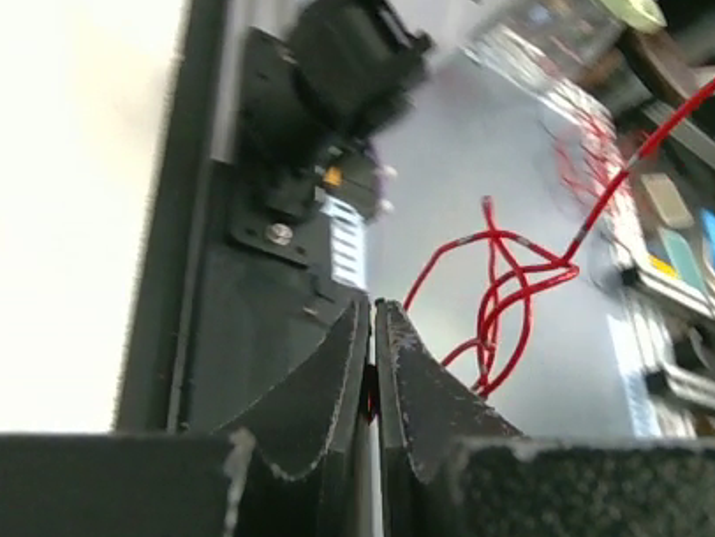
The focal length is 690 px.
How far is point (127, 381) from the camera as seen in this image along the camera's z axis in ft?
1.22

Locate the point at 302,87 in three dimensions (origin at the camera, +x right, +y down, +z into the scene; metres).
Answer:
(-0.036, -0.118, 0.445)

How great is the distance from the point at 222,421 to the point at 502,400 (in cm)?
25.7

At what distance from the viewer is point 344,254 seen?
51.1 centimetres

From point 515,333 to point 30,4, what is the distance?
17.69 inches

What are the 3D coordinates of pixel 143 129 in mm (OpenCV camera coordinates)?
(-137, -89, 443)

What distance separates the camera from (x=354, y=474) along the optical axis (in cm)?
7.4

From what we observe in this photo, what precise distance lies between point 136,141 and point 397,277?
0.715 ft

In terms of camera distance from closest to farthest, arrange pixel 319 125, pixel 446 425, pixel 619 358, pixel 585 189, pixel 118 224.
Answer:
pixel 446 425 < pixel 118 224 < pixel 319 125 < pixel 619 358 < pixel 585 189

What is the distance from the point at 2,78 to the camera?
39.3cm

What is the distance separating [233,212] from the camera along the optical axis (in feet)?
1.48

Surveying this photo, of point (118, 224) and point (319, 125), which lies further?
point (319, 125)

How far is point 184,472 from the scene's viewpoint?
0.03 m

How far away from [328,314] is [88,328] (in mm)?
160

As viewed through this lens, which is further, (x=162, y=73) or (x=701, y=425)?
(x=701, y=425)

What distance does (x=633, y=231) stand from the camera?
85.7cm

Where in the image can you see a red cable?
[506,286]

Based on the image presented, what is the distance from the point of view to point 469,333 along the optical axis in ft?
1.87
